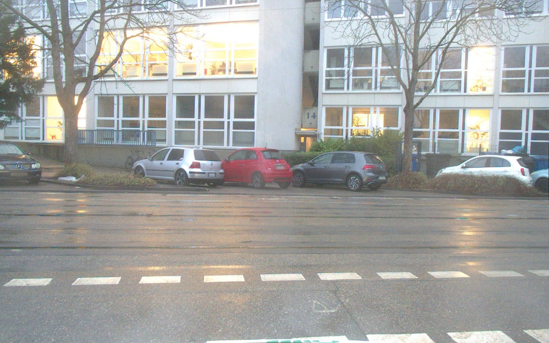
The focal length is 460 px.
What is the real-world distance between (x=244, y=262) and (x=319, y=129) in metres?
25.4

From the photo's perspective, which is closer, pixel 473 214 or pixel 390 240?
pixel 390 240

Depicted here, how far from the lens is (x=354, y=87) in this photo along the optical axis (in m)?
31.2

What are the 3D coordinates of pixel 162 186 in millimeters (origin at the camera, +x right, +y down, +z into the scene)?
(-4107, 589, 16234)

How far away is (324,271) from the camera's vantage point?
18.8 feet

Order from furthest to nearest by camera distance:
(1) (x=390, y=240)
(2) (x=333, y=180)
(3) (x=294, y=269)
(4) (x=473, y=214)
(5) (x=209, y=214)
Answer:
(2) (x=333, y=180) → (4) (x=473, y=214) → (5) (x=209, y=214) → (1) (x=390, y=240) → (3) (x=294, y=269)

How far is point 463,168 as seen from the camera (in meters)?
19.7

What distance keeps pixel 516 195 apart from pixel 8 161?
1753cm

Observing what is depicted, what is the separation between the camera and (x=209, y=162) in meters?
16.6

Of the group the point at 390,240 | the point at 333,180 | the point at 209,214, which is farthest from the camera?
the point at 333,180

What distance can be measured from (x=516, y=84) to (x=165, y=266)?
3100cm

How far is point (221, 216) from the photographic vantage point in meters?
9.93

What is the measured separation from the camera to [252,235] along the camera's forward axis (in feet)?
25.9

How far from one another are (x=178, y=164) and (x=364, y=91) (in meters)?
16.9

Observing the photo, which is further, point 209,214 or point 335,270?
point 209,214

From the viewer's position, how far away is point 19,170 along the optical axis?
15173 mm

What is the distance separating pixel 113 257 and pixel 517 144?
934 inches

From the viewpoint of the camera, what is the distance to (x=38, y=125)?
30002mm

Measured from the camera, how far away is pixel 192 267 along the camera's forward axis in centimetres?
580

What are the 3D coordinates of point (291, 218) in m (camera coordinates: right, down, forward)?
(0.27, 1.00, 9.68)

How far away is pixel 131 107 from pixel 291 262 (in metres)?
28.1

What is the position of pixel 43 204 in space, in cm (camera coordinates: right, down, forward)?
(-575, 83, 1130)

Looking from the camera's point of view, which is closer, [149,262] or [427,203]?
[149,262]
